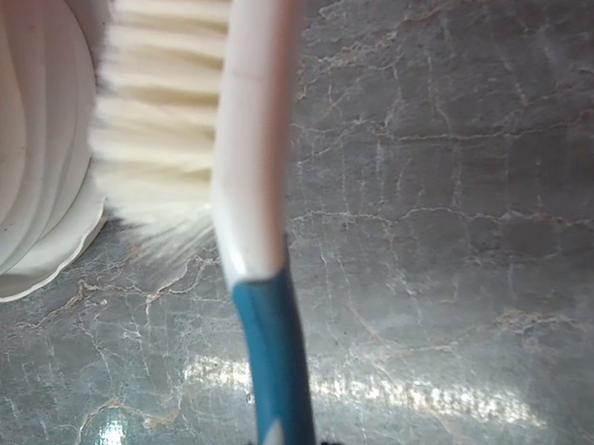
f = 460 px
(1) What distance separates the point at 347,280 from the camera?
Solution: 218 mm.
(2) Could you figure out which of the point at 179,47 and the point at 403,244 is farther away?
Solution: The point at 403,244 is farther.
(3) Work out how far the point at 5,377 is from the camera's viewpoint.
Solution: It's 296 mm away.
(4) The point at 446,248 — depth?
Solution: 203 mm, roughly.
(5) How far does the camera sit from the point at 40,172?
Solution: The camera is 223 mm from the point at 40,172.
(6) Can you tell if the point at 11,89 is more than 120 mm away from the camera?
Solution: Yep.
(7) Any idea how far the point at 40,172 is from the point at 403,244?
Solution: Looks like 176 mm.
